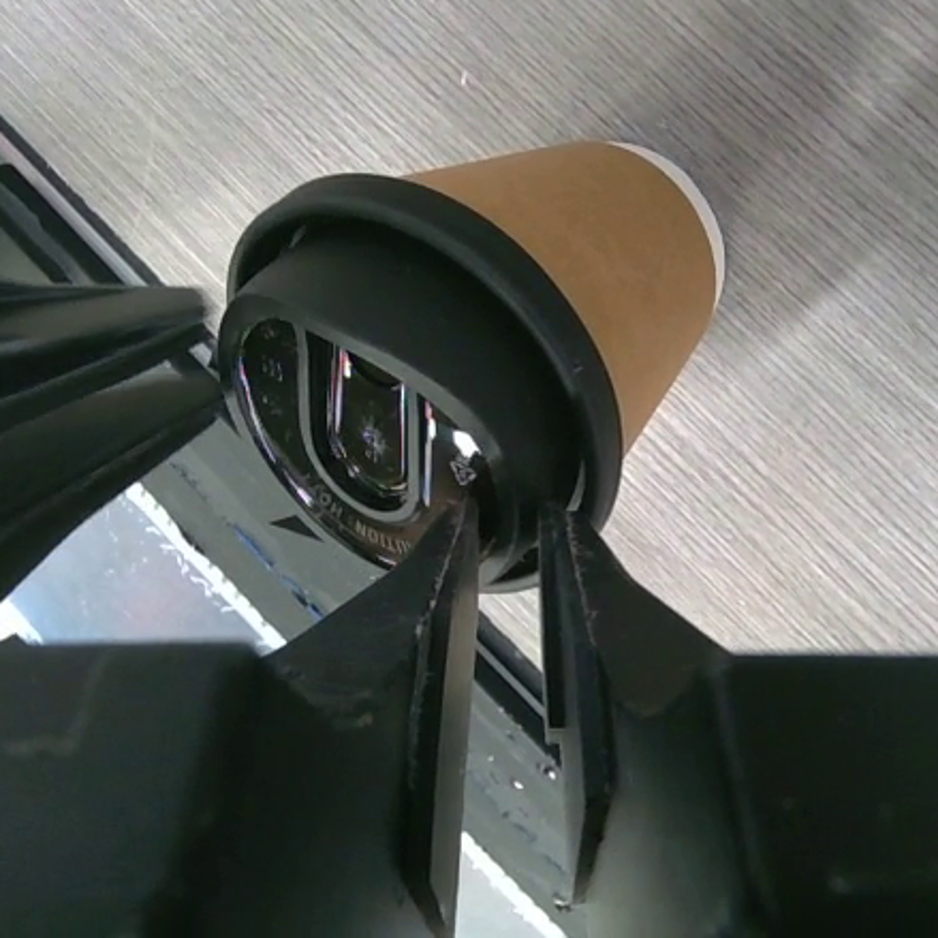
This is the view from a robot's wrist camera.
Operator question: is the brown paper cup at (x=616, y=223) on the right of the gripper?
yes
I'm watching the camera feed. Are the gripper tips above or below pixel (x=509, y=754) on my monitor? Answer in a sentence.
In the image, the gripper tips are above pixel (x=509, y=754).
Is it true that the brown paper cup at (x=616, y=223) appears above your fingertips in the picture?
Yes.
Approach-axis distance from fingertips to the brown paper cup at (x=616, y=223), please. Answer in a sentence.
The forward offset of the brown paper cup at (x=616, y=223) from the gripper's fingertips along the gripper's axis is 6.1 cm.
